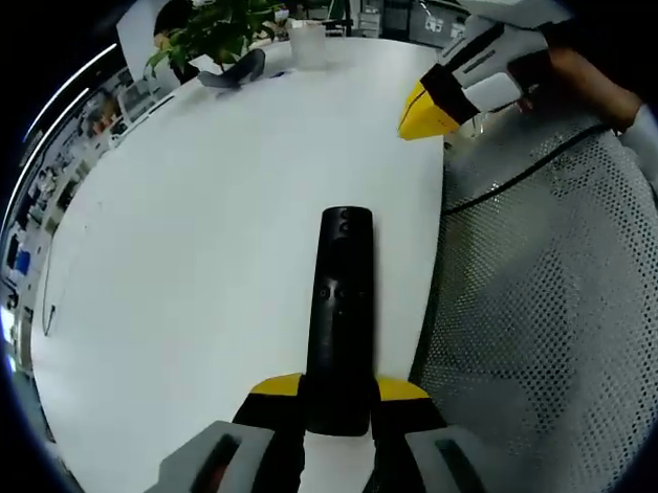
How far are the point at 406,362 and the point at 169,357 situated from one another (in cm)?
17.9

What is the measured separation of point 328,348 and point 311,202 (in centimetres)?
12.1

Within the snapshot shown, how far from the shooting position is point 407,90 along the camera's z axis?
0.318m

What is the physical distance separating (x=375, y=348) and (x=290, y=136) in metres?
0.241

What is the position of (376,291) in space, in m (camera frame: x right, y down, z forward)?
(0.032, 0.030, 0.143)

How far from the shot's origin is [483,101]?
0.077 m

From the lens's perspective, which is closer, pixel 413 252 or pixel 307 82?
pixel 413 252

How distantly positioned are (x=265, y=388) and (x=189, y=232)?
0.169 meters

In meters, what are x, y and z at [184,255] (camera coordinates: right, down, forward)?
(-0.132, 0.006, 0.172)

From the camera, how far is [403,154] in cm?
21.3

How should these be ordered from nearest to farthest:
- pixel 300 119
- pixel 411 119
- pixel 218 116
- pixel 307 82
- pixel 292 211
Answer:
pixel 411 119 < pixel 292 211 < pixel 300 119 < pixel 218 116 < pixel 307 82

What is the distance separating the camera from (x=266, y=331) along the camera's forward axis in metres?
0.136

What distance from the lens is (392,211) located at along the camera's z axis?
175 mm

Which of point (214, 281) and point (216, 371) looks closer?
point (216, 371)

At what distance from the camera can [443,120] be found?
108 mm

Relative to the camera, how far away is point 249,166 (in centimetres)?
22.1

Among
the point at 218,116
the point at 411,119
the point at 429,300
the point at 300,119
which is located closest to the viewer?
the point at 411,119

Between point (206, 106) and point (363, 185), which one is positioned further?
point (206, 106)

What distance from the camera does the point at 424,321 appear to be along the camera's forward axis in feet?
0.444

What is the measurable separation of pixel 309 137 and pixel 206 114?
28.0 cm

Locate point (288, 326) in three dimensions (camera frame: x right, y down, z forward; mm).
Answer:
(-27, 51, 137)

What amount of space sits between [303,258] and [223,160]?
17.5cm

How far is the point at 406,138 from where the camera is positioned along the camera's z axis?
0.138m
